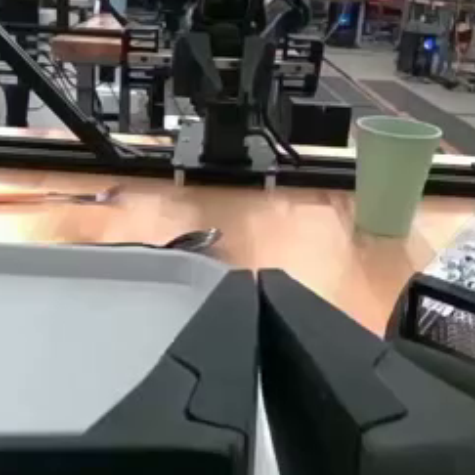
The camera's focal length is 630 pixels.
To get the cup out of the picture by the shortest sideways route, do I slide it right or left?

right

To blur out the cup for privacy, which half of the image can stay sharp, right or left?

left

